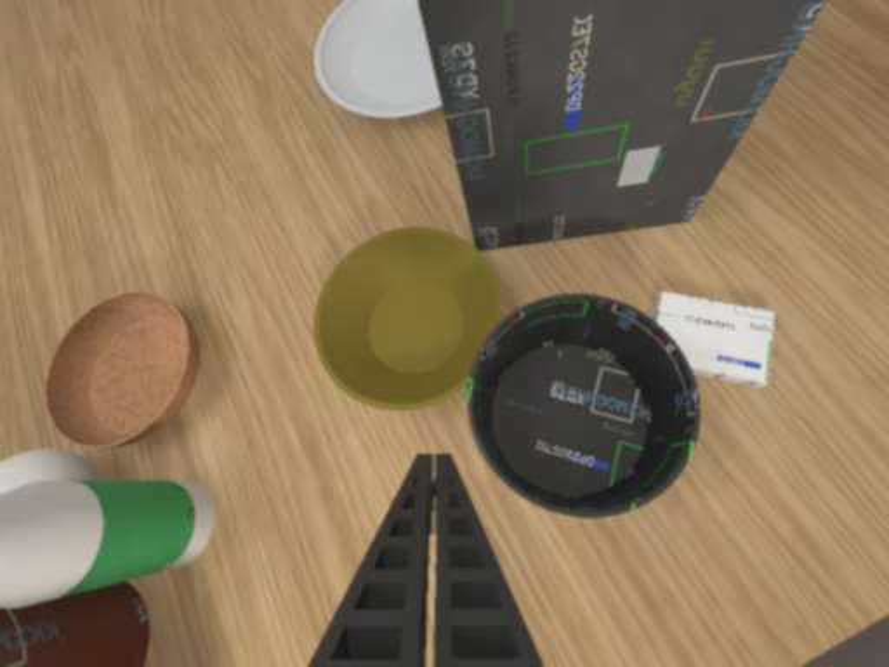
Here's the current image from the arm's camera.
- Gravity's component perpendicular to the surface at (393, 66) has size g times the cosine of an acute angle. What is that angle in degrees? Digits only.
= 0
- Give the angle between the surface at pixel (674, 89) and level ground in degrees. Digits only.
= 90
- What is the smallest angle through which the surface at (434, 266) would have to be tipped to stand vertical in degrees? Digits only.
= 43
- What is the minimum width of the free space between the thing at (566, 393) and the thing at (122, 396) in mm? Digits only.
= 166
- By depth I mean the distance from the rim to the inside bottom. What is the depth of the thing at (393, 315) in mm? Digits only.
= 22
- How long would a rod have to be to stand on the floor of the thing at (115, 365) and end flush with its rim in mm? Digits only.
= 20
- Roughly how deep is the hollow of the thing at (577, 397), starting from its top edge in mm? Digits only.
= 55
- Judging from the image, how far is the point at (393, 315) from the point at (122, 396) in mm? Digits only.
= 177
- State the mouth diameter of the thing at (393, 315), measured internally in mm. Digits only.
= 96
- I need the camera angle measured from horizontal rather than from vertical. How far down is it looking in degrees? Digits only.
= 69
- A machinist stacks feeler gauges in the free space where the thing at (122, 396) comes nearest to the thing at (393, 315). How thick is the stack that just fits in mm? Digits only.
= 77
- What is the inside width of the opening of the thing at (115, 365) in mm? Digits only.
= 91
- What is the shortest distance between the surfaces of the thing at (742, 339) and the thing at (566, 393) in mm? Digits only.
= 10
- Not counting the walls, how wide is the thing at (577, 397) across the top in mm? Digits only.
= 84
